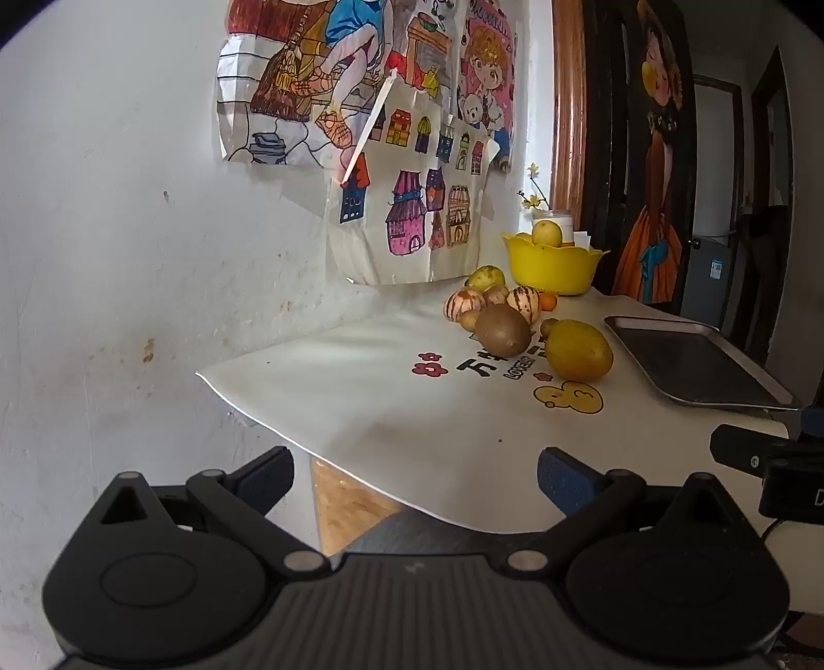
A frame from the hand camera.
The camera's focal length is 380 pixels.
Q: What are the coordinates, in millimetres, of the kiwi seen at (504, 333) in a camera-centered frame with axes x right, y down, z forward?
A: (86, -24, 361)
